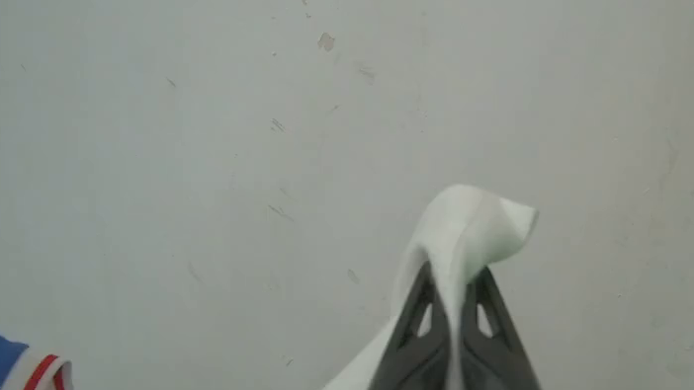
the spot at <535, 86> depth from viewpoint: 41 cm.
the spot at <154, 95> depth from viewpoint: 57 cm.
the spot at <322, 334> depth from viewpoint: 57 cm.
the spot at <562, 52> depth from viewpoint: 40 cm.
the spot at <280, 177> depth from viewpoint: 53 cm.
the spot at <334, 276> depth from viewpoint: 54 cm.
